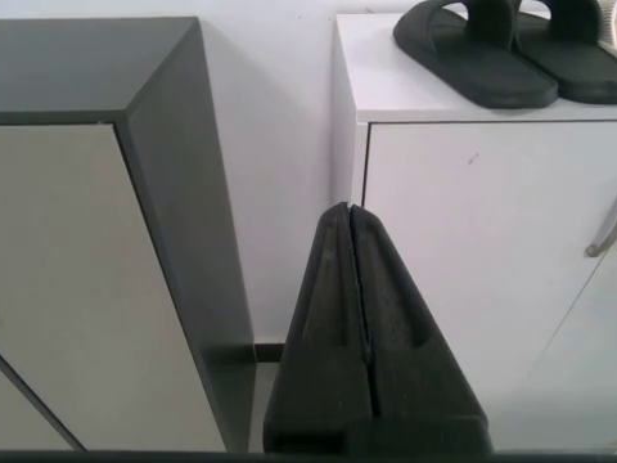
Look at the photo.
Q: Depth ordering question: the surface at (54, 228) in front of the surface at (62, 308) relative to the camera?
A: yes
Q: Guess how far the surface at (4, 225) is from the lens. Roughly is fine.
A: 30 cm
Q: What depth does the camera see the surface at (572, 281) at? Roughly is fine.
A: 32 cm
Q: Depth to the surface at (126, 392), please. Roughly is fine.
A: 46 cm
